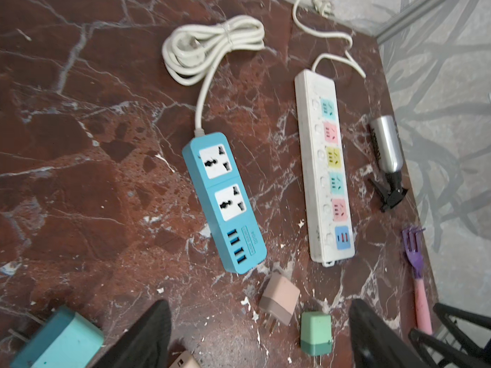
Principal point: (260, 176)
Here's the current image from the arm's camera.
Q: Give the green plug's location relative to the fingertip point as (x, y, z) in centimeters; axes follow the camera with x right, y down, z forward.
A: (8.0, 13.8, 23.8)
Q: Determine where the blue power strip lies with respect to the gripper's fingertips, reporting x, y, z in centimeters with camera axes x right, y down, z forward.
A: (-6.0, -7.3, 18.6)
